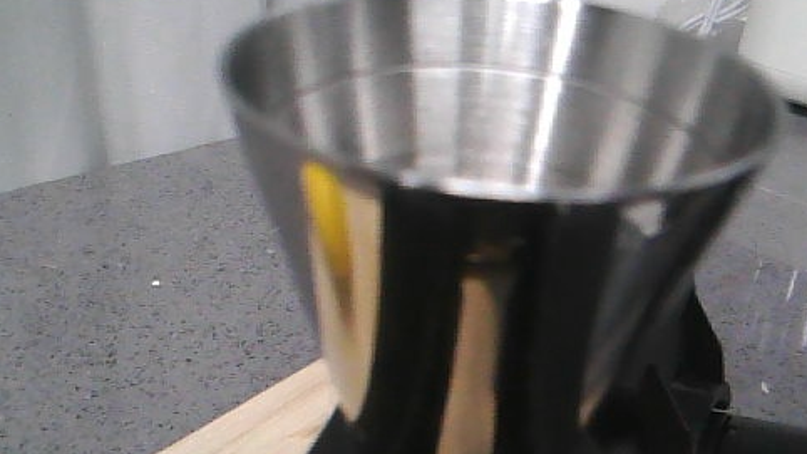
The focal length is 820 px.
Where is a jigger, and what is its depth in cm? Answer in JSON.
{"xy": [496, 168], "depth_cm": 10.8}
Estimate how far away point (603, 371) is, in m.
0.072
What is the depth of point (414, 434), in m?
0.073
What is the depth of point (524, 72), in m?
0.105
